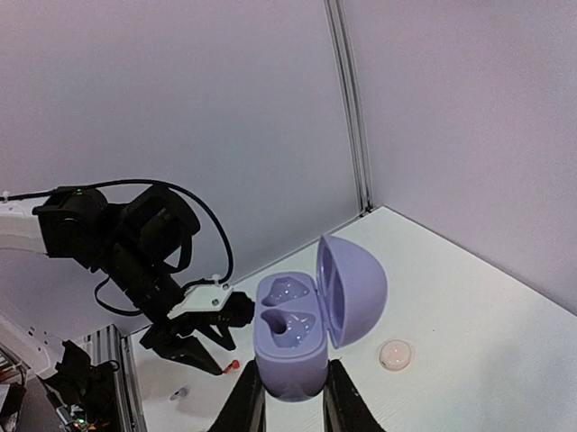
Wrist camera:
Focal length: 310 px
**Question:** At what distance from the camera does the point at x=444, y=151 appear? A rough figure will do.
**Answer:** 21 inches

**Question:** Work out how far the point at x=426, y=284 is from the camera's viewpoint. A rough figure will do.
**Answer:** 21 inches

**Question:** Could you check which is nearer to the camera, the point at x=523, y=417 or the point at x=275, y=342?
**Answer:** the point at x=275, y=342

